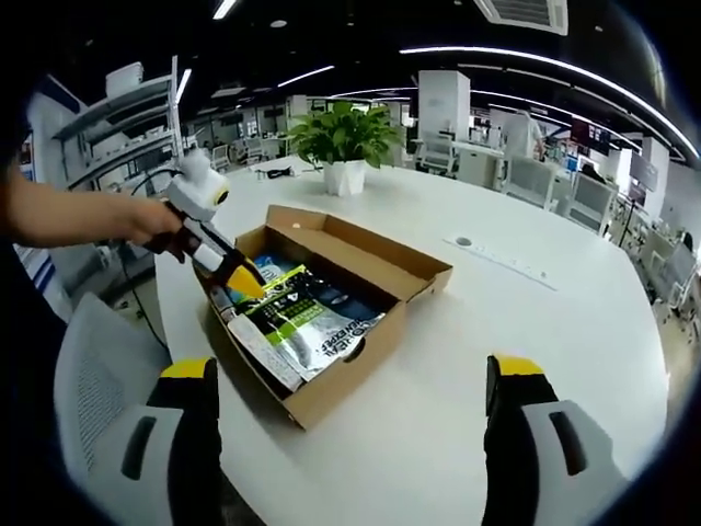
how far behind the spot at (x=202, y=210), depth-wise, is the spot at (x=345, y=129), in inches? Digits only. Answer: 14.6
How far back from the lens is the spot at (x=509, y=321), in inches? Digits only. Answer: 11.6
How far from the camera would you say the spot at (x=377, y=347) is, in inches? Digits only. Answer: 8.8
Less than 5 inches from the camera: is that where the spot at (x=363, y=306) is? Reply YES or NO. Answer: NO
